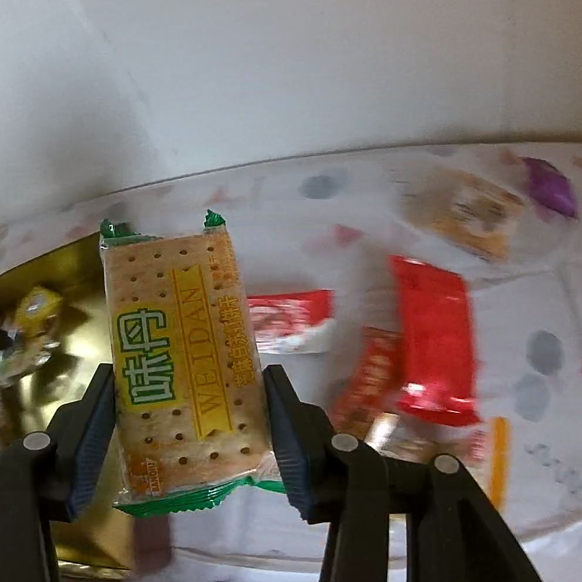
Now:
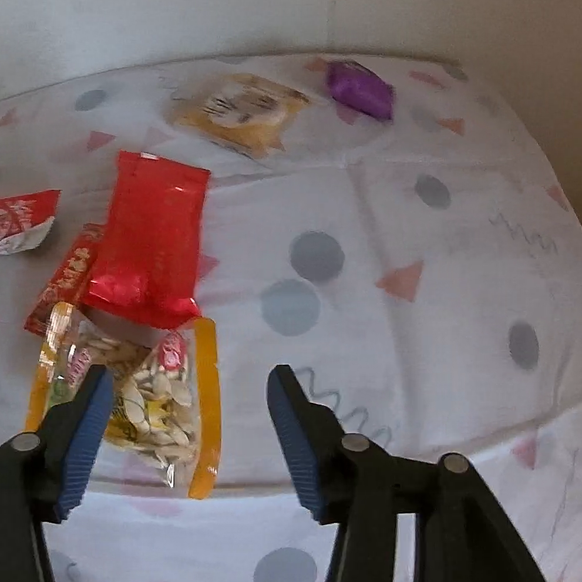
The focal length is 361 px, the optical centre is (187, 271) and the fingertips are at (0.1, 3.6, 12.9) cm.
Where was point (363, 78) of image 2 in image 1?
[557, 180]
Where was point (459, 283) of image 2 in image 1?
out of view
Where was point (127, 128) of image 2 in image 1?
[372, 224]
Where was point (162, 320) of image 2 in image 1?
[455, 419]
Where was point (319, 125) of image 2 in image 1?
[528, 226]
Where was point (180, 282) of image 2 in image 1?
[464, 385]
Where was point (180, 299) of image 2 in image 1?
[465, 400]
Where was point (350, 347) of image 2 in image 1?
[568, 425]
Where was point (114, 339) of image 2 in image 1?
[423, 441]
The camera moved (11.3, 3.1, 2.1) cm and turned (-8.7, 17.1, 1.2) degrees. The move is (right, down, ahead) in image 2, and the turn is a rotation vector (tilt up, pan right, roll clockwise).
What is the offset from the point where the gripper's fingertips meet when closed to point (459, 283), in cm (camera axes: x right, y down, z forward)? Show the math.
Match in image 1: out of view, so can't triangulate
Estimated depth: about 16.5 cm
Right of the camera: about 15.8 cm
Down from the camera: about 0.7 cm
Offset = (right, down, depth) - fingertips = (15.8, 0.7, 16.5) - (0.1, 3.6, 12.9) = (15.7, -2.9, 3.6) cm
Between the fingers? no
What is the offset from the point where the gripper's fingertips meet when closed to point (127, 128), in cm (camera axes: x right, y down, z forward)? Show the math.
Match in image 1: (372, 224)
Lens distortion: too large to triangulate
Estimated depth: about 26.5 cm
Right of the camera: about -4.7 cm
Down from the camera: about -11.2 cm
Offset = (right, down, depth) - fingertips = (-4.7, -11.2, 26.5) - (0.1, 3.6, 12.9) = (-4.8, -14.8, 13.6) cm
Between the fingers? no
